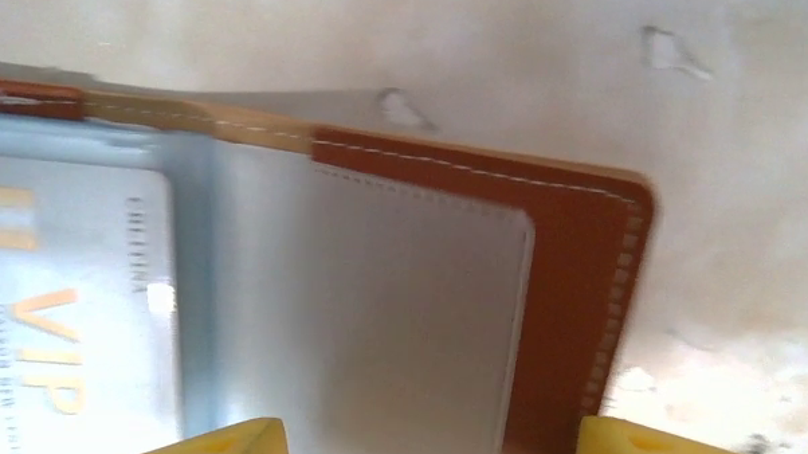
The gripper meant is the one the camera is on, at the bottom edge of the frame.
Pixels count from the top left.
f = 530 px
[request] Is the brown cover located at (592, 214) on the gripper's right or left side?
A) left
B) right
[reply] B) right
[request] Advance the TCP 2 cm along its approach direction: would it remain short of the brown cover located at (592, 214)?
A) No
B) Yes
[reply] A) No
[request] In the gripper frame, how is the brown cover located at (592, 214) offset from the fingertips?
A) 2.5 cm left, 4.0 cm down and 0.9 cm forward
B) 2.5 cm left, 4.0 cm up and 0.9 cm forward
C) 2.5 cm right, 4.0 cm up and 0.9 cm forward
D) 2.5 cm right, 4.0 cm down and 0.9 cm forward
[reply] C) 2.5 cm right, 4.0 cm up and 0.9 cm forward
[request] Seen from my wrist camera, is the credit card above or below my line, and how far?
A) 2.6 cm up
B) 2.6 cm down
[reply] A) 2.6 cm up
